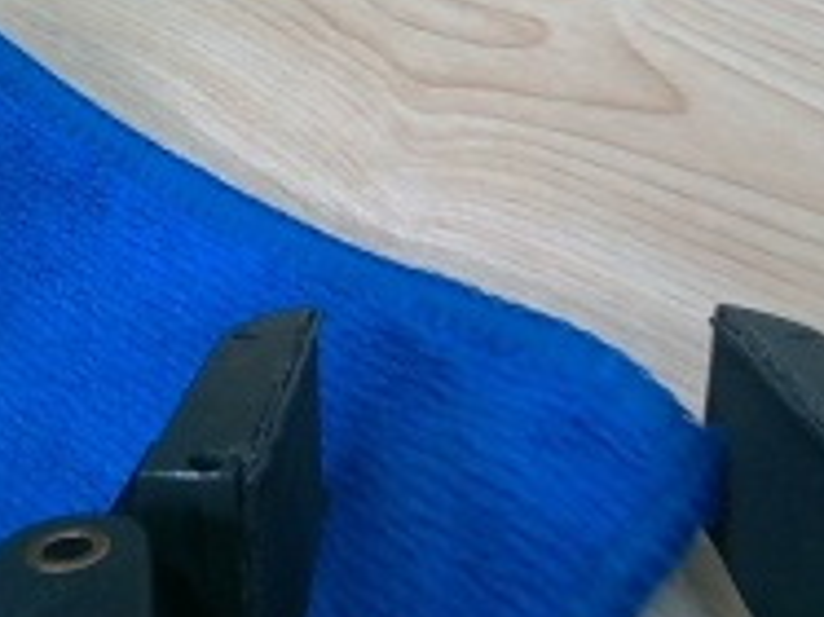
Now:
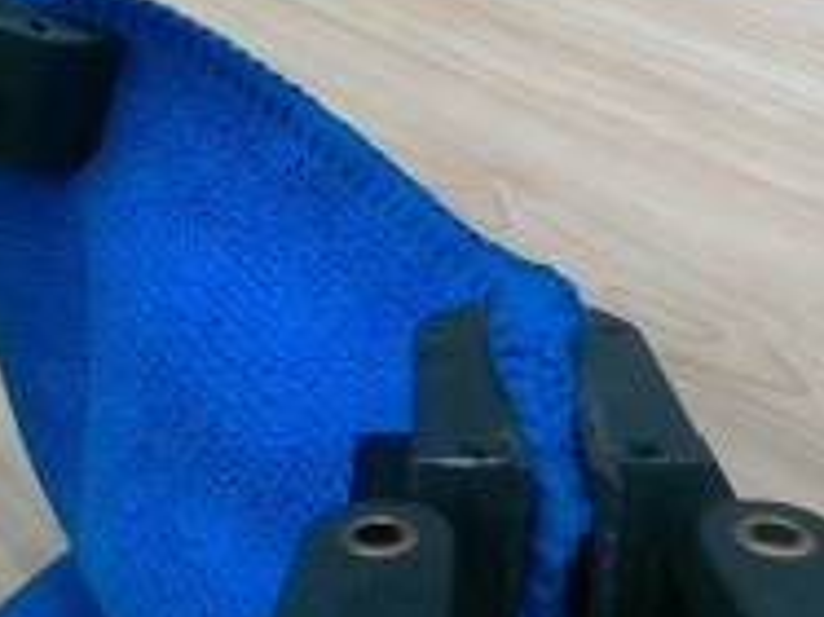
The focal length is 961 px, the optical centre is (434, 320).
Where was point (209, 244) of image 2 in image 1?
moved
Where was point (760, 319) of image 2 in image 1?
out of view
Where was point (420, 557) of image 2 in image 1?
on the gripper
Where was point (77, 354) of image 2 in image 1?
moved
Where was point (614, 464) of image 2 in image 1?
on the gripper
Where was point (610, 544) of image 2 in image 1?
on the gripper
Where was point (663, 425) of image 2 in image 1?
on the gripper
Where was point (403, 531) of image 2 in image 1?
on the gripper
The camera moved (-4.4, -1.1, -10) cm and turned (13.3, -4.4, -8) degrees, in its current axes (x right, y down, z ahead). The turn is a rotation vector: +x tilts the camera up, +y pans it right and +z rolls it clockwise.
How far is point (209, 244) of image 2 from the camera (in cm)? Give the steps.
Match in image 1: it moved, so can't triangulate
Estimated depth ≈ 11.7 cm
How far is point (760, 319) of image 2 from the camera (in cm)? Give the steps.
Match in image 1: out of view, so can't triangulate
Estimated depth ≈ 26.0 cm
